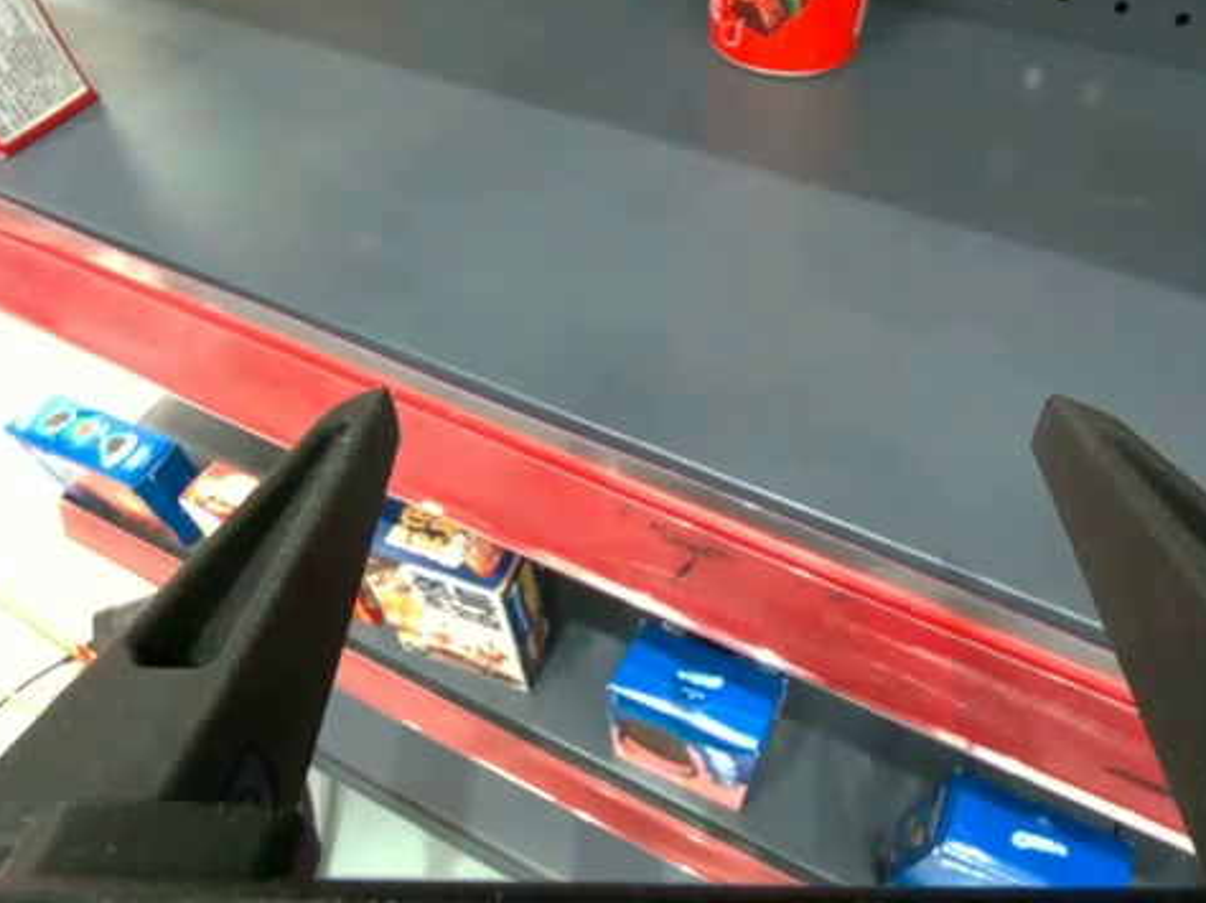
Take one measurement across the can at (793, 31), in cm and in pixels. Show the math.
Actual size ≈ 7.1 cm
Opposite edges: (711, 31), (858, 31)
Apparent size = 858 - 711 = 147 px
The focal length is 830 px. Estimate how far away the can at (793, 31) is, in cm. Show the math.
Distance from the camera = focal length * actual size / apparent size = 830 * 7.1 / 147 = 40.1 cm
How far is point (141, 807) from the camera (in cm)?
6.1
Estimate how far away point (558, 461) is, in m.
0.291
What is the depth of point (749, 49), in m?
0.389
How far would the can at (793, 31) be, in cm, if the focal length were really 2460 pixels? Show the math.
Distance from the camera = focal length * actual size / apparent size = 2460 * 7.1 / 147 = 118.8 cm
